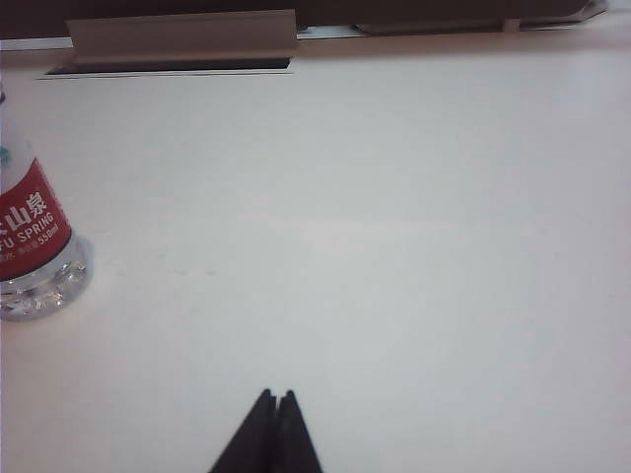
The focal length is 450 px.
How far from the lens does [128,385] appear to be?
23.7 centimetres

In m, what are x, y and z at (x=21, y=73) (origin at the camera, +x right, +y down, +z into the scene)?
(-0.468, -0.253, 0.700)

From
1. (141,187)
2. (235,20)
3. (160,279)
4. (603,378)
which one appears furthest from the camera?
(235,20)

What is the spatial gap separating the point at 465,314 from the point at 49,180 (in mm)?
386

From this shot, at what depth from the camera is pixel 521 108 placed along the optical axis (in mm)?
462

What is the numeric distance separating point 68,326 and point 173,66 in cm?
49.6

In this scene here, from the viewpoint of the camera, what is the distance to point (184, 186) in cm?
39.4

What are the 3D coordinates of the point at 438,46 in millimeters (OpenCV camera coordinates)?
(167, -268, 642)

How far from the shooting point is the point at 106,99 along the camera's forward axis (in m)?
0.579

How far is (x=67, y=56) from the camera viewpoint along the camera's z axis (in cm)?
75.1

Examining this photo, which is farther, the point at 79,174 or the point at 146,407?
the point at 79,174

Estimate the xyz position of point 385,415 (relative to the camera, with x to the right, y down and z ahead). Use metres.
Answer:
(0.030, 0.086, 0.213)

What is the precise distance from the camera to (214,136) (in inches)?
18.48

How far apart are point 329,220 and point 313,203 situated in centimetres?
2.7

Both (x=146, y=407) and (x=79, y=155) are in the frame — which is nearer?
(x=146, y=407)

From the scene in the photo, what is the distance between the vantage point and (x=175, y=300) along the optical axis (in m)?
0.285

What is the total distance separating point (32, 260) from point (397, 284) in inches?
8.49

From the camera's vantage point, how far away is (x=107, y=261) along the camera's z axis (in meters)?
0.319

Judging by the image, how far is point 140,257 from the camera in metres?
0.321

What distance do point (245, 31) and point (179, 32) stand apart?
10.2 centimetres

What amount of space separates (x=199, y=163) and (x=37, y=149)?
0.193 m

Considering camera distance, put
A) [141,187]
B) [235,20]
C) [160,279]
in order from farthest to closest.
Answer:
1. [235,20]
2. [141,187]
3. [160,279]
